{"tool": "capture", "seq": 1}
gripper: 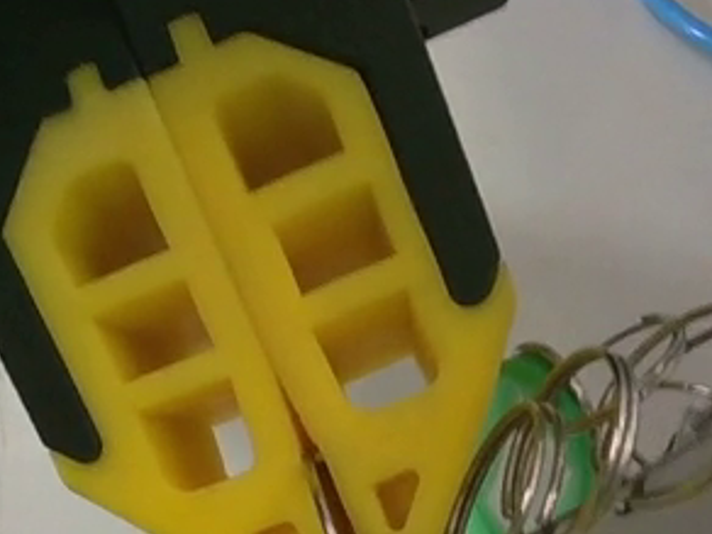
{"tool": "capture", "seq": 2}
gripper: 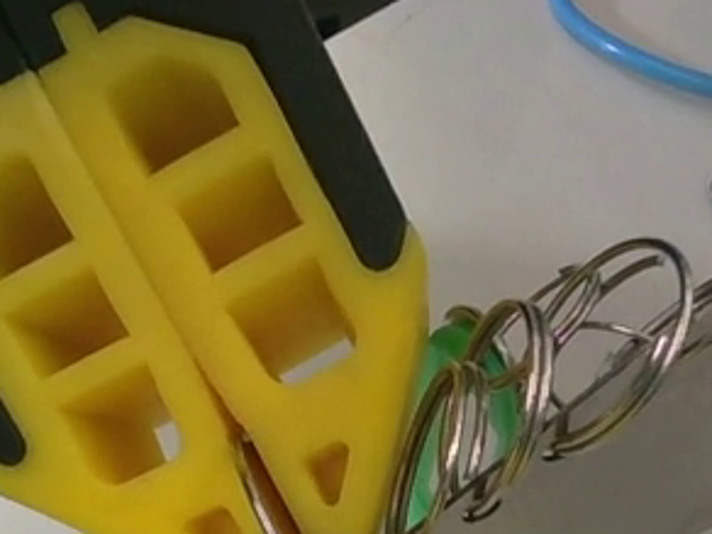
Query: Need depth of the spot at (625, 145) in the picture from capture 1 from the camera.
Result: Relative to the camera, the spot at (625, 145) in the picture from capture 1 sits at a depth of 0.391 metres.
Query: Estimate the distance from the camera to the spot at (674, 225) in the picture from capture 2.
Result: From the lens, the spot at (674, 225) in the picture from capture 2 is about 0.375 metres away.
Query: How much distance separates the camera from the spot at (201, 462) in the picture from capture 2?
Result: From where the picture was taken, the spot at (201, 462) in the picture from capture 2 is about 0.095 metres away.
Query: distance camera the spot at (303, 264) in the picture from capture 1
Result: The spot at (303, 264) in the picture from capture 1 has a depth from the camera of 0.100 metres.
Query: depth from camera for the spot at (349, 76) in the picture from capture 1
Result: Measured from the camera, the spot at (349, 76) in the picture from capture 1 is 0.095 metres away.
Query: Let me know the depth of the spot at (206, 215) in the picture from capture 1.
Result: The distance between the lens and the spot at (206, 215) in the picture from capture 1 is 0.095 metres.
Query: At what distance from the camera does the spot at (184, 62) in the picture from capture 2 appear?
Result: The spot at (184, 62) in the picture from capture 2 lies at roughly 0.094 metres from the camera.
